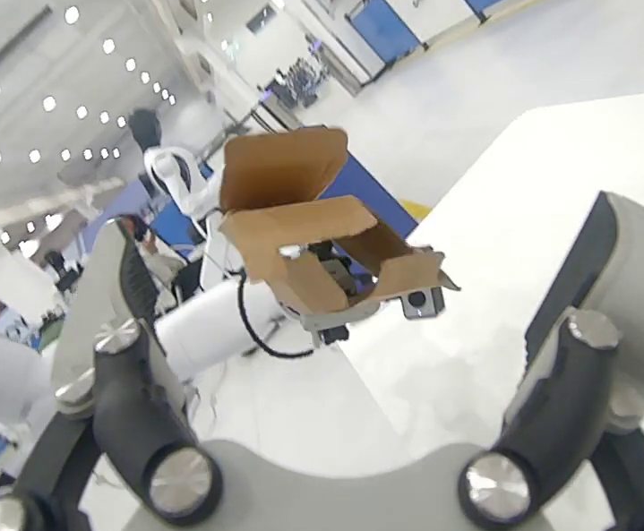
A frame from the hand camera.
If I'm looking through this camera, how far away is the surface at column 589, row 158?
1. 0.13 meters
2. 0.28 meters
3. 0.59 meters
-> 3
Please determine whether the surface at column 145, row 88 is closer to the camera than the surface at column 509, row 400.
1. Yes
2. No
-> 2
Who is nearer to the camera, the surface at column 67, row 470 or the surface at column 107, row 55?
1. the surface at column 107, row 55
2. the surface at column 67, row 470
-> 2
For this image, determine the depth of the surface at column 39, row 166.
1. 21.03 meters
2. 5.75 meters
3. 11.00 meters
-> 2
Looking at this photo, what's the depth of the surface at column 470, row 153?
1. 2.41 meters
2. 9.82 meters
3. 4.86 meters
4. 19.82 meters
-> 1
